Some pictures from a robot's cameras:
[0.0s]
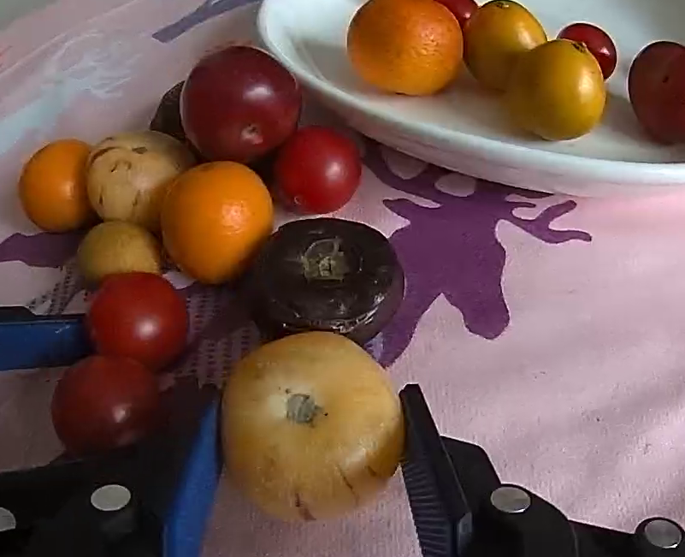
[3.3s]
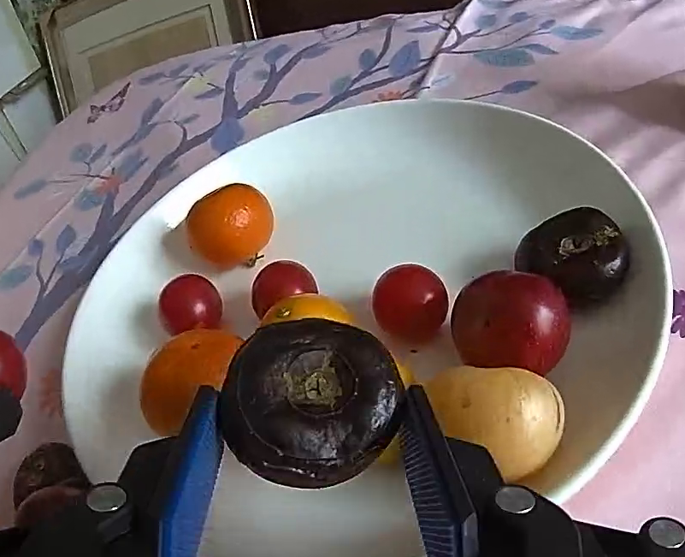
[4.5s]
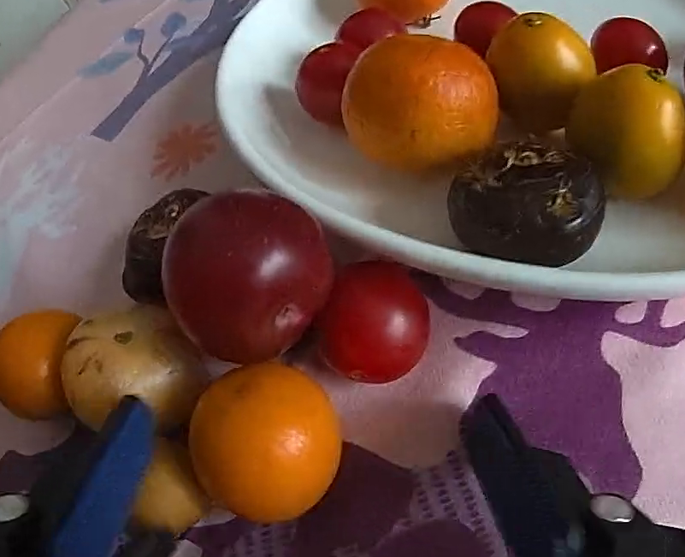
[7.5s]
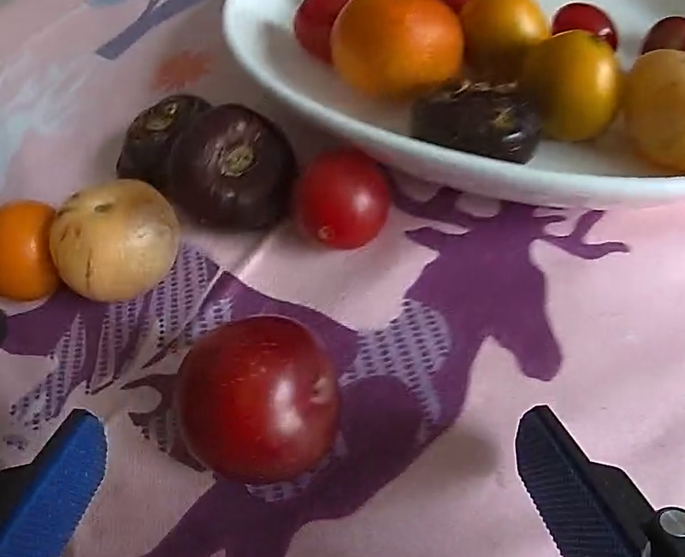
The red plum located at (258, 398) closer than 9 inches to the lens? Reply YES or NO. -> YES
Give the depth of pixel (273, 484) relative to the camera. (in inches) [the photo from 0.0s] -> 4.0
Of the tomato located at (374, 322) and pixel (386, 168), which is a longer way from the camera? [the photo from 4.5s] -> pixel (386, 168)
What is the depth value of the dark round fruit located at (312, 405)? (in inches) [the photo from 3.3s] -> 4.4
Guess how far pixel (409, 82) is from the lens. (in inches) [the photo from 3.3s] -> 14.6
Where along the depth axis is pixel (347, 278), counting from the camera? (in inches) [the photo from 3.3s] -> 9.6
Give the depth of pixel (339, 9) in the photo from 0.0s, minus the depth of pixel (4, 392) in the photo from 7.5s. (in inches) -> 4.6
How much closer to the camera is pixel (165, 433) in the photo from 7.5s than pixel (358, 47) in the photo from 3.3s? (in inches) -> 11.6
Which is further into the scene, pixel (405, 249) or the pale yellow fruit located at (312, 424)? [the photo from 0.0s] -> pixel (405, 249)
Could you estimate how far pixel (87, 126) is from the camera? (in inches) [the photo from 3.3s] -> 20.2
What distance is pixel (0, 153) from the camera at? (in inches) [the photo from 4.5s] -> 10.5
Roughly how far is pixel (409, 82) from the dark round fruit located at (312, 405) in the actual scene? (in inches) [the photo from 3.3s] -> 12.4
